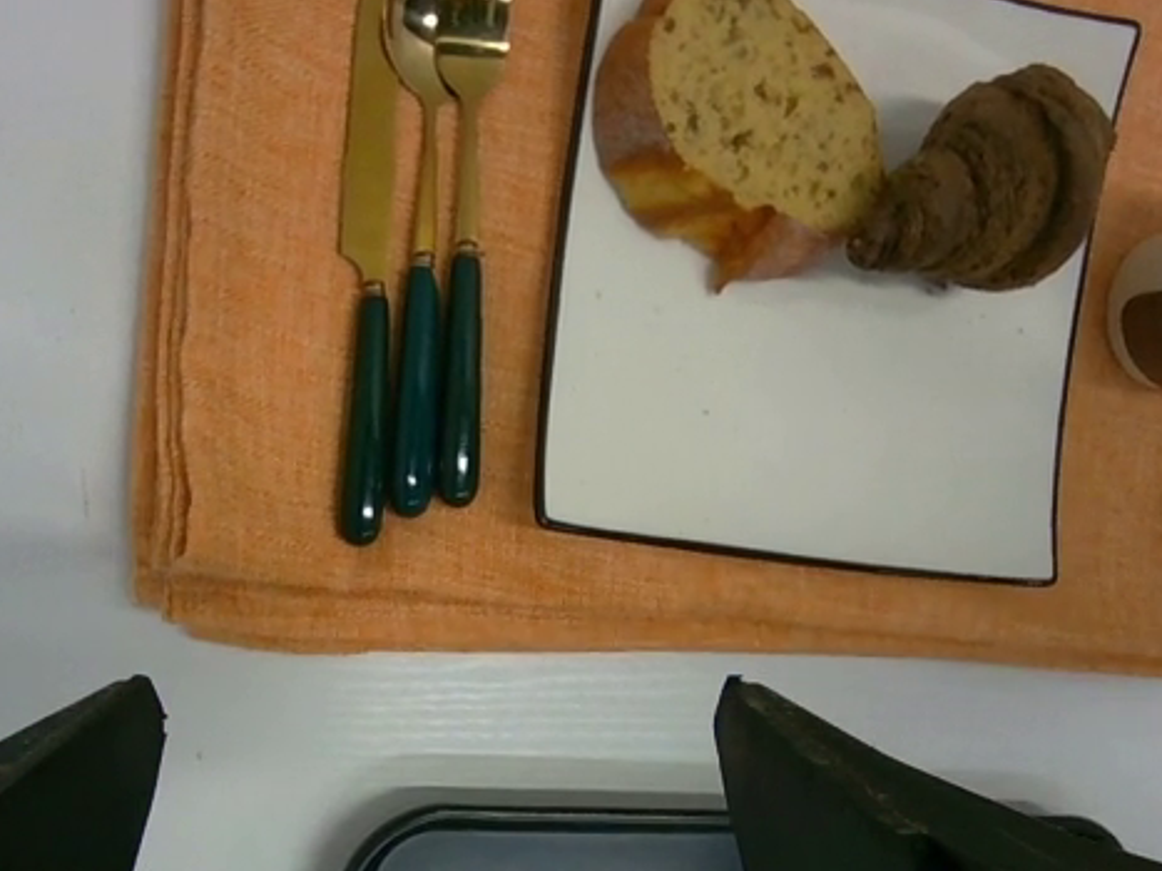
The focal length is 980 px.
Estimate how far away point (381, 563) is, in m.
0.328
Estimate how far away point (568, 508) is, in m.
0.329
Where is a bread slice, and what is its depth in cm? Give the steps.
Position in the image: (732, 123)
Edges: (638, 220), (823, 36)
Apparent span = √((823 - 638)² + (220 - 36)²) = 261 px
Physical span ≈ 8.3 cm
Distance = focal length × physical span / apparent span = 980 × 8.3 / 261 = 31.2 cm
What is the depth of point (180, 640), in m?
0.328
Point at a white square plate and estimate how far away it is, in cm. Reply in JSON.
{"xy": [832, 414], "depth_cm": 36.1}
